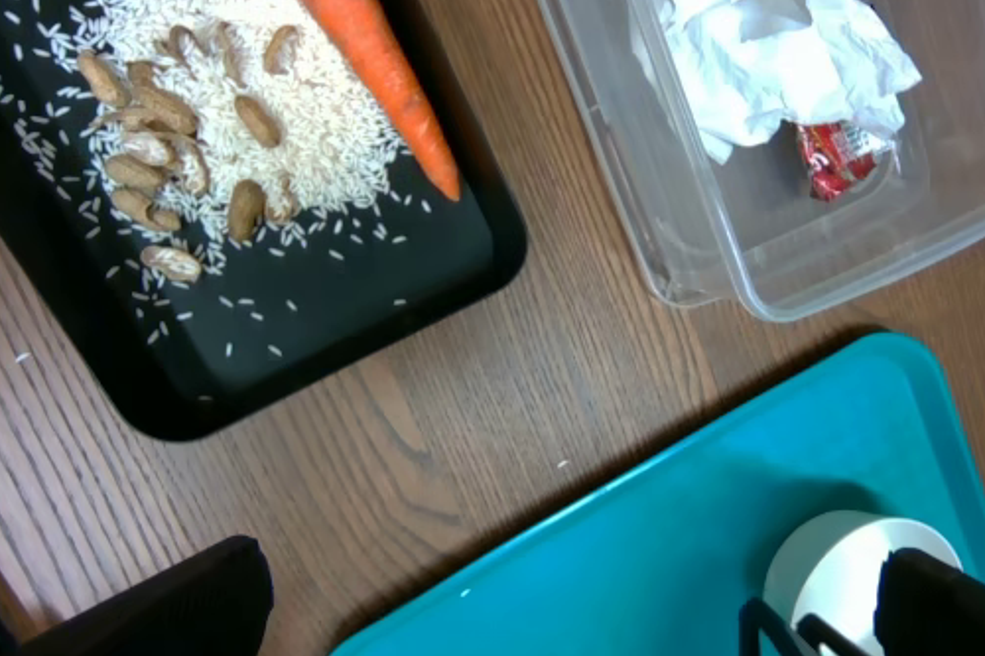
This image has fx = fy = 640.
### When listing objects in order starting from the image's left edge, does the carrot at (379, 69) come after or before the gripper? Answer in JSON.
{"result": "before"}

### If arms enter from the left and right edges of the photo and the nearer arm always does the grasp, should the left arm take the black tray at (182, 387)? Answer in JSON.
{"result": "yes"}

